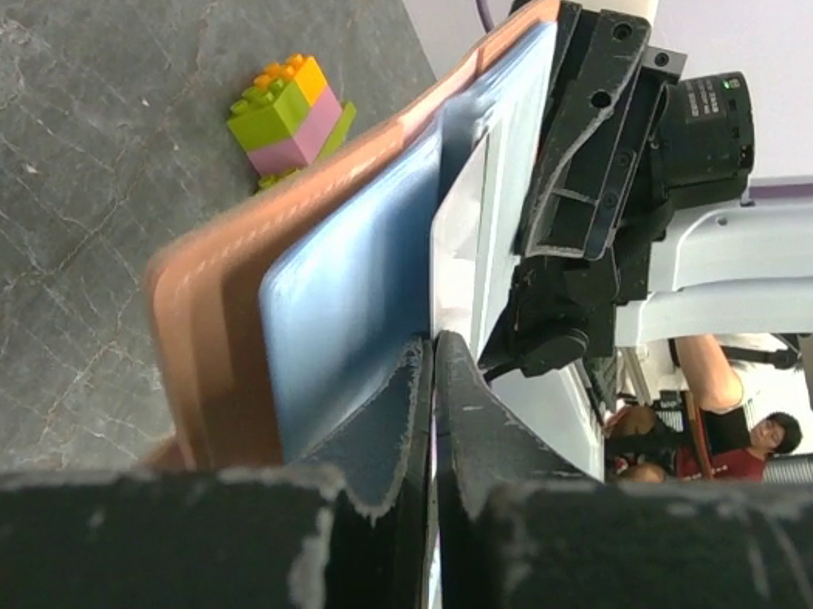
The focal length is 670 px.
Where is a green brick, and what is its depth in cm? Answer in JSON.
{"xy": [270, 112], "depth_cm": 34.3}
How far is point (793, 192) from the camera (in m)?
0.393
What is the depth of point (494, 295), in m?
0.201
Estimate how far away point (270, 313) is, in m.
0.106
